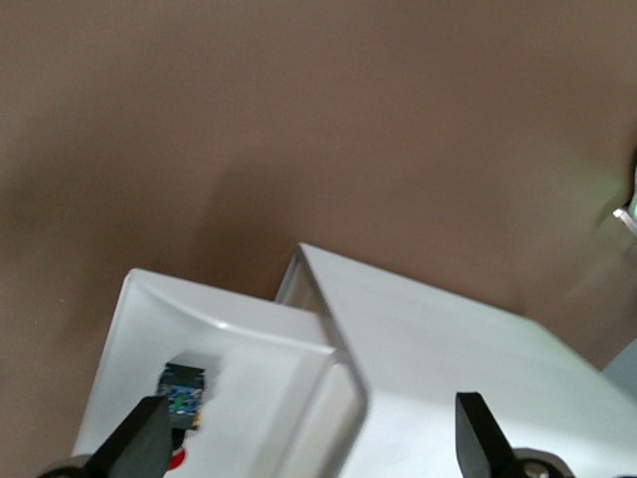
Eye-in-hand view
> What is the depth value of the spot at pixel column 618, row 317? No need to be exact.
Close to 0.69 metres.
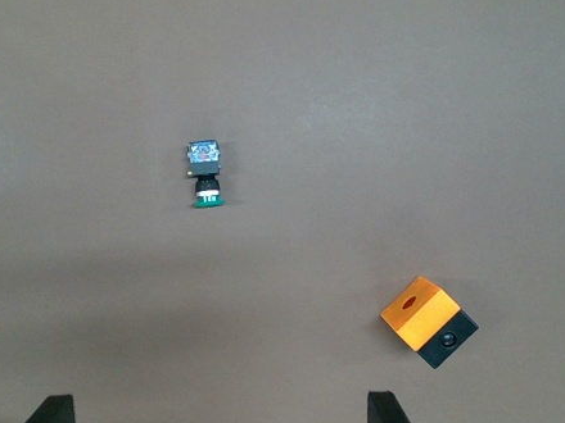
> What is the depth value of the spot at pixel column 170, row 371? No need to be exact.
Close to 0.63 metres.
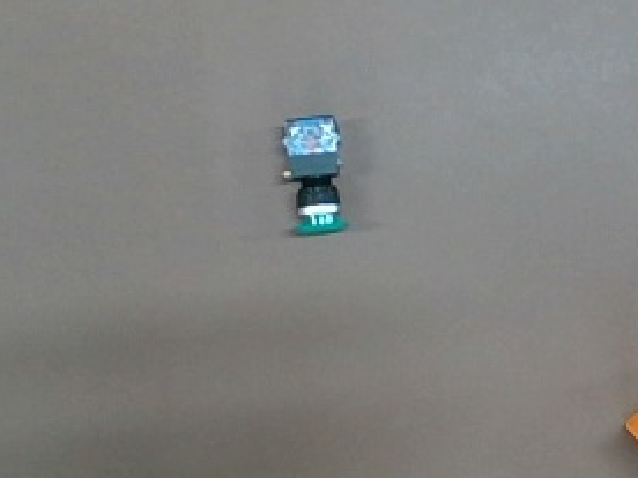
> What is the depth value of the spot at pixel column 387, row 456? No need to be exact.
Close to 0.64 metres.
